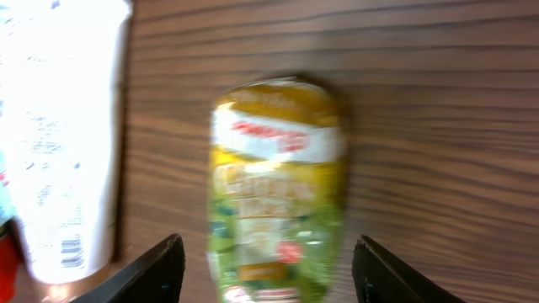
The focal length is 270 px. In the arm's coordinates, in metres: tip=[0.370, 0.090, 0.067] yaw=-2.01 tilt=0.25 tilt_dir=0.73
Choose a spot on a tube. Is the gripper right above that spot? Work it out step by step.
Tube: at (62, 34)
Going straight down, the gripper lands at: (282, 205)
Offset right in the image ≈ -0.132 m
Offset up in the image ≈ 0.076 m
Image right, in the arm's axes = (cos(yaw), sin(yaw)) = (cos(-2.01), sin(-2.01)) = (-0.425, -0.905)
Image up, in the arm's axes = (-sin(yaw), cos(yaw)) = (0.905, -0.425)
Move = offset right · image right + offset up · image up = -0.132 · (-0.425, -0.905) + 0.076 · (0.905, -0.425) = (0.125, 0.087) m
Target = tip + move = (0.370, 0.090) + (0.125, 0.087) = (0.495, 0.177) m
Length of the move = √(0.125² + 0.087²) = 0.152 m
Lined up (within 0.02 m)? 0.152 ≥ 0.02, so no
